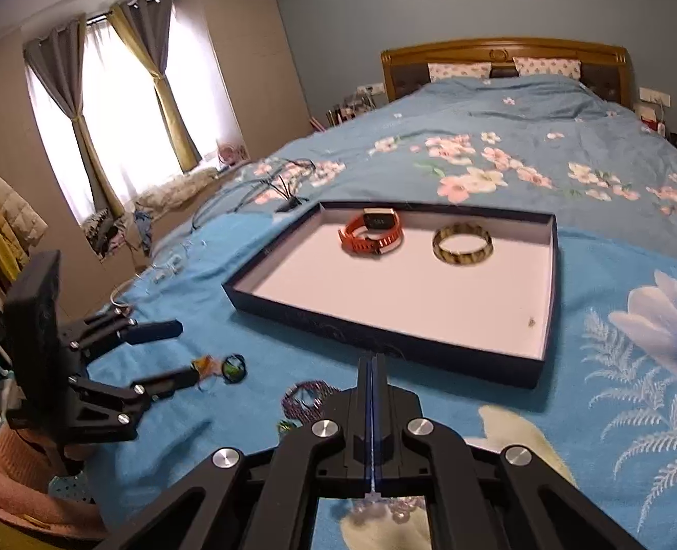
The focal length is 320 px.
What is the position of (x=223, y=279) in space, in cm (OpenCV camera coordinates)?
(-15.0, 0.5, 39.0)

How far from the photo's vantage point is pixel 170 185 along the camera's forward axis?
6.811ft

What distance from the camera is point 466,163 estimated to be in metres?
0.609

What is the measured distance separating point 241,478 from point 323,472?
0.021 metres

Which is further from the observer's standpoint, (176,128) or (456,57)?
(176,128)

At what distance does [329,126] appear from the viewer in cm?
281.6

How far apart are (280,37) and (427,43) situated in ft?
4.648

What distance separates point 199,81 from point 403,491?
299.5 cm

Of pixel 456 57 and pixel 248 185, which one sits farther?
pixel 456 57

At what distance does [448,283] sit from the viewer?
26.8 cm

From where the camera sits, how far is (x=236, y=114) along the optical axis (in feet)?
7.389

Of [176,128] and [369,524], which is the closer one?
[369,524]

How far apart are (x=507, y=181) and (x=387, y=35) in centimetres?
218.8

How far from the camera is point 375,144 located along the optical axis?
0.979 metres

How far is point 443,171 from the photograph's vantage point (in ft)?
1.922

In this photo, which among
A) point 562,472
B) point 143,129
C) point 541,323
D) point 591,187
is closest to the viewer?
point 562,472

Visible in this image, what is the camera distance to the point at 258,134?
2.471 metres

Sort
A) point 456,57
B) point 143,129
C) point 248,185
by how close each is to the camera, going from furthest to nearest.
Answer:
point 143,129, point 456,57, point 248,185

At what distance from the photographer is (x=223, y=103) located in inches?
87.16

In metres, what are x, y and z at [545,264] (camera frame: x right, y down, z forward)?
(0.193, -0.012, 0.249)

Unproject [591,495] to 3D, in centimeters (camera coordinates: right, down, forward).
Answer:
(13.2, 11.8, 9.4)

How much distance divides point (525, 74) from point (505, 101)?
1.535 feet

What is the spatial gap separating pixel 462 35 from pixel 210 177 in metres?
2.154
